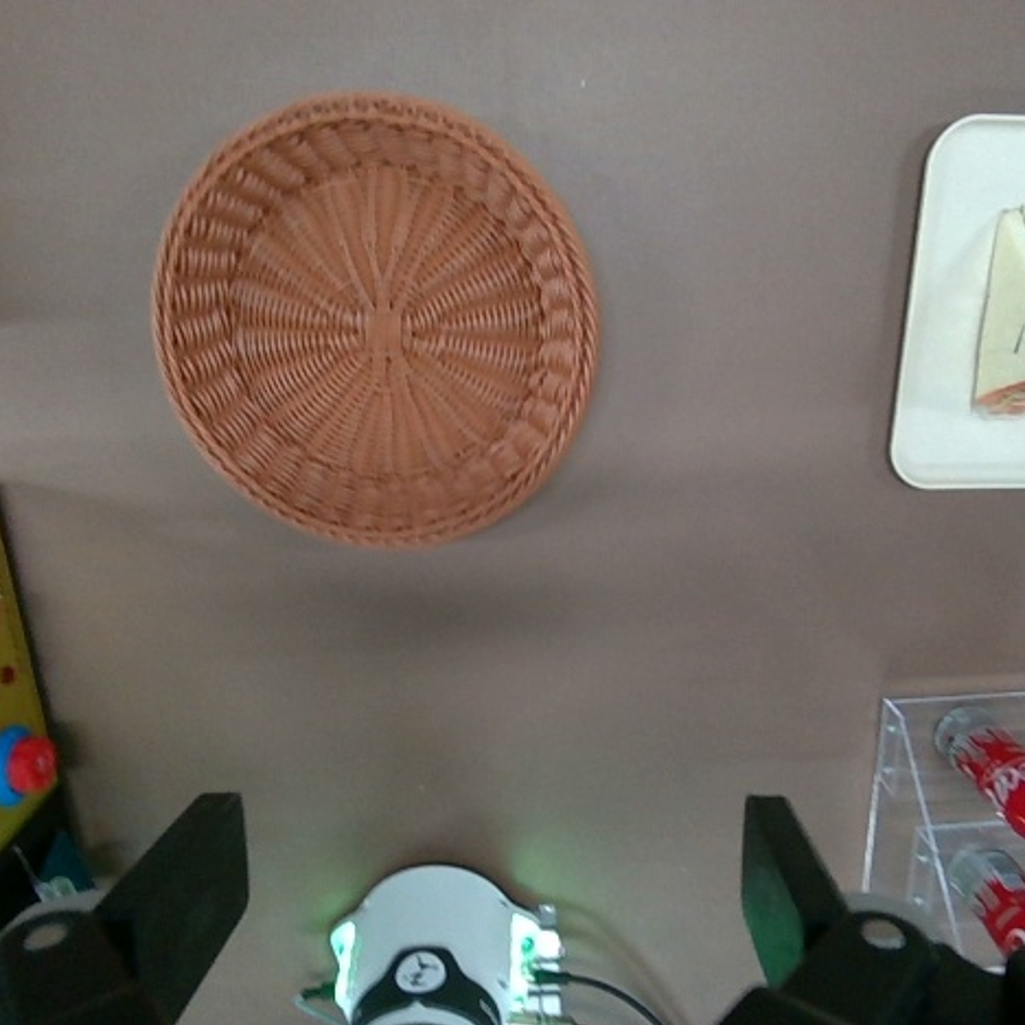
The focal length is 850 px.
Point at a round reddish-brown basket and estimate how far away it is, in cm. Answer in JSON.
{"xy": [375, 305], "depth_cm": 59.8}
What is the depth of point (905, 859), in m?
0.779
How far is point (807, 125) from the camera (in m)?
0.586
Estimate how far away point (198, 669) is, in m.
0.687
